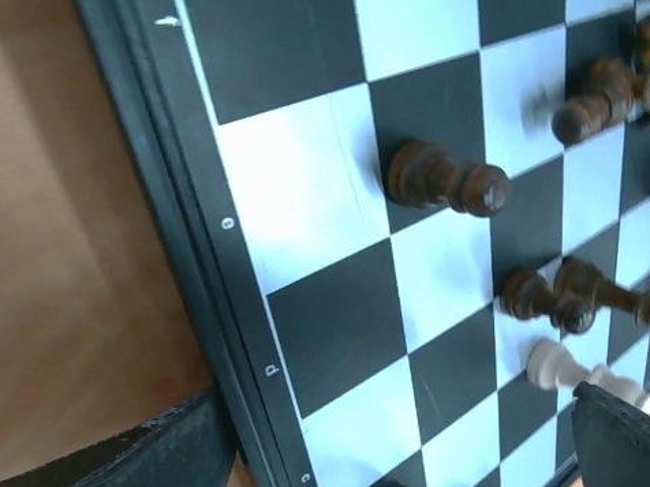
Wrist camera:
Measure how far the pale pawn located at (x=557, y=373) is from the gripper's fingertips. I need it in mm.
80 mm
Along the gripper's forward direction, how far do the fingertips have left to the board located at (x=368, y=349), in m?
0.013 m
